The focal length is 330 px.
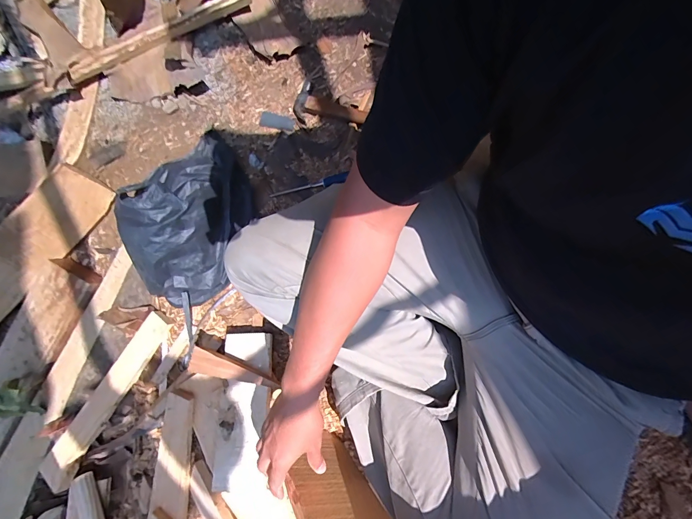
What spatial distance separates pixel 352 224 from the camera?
0.345 metres

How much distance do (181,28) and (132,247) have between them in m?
0.494

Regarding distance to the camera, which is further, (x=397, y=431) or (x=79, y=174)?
(x=79, y=174)

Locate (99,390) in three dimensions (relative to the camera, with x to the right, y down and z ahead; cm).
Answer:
(-52.8, 28.2, 70.1)

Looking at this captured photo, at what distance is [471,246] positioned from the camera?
43.5 cm

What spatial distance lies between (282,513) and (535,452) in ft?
1.426

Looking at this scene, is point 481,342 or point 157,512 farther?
point 157,512

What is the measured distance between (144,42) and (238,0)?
0.224 m

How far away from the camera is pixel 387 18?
737 millimetres

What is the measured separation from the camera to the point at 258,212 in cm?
72.1

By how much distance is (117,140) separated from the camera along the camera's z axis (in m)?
0.757

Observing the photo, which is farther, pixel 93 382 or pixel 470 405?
pixel 93 382

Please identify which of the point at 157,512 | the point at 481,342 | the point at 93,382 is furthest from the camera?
the point at 93,382

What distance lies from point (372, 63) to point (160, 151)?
52.0 cm

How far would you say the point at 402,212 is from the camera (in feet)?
1.145

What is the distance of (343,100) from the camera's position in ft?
2.386

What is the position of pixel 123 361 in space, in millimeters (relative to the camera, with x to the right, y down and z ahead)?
(-468, 216, 690)

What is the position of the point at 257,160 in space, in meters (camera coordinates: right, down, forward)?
(-0.196, -0.220, 0.727)

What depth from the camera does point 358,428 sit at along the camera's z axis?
21.23 inches

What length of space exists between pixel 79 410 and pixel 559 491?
908 mm

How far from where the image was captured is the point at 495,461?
1.346 ft

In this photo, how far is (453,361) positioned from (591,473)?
0.639 ft

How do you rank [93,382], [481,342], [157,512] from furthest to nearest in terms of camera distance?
[93,382], [157,512], [481,342]
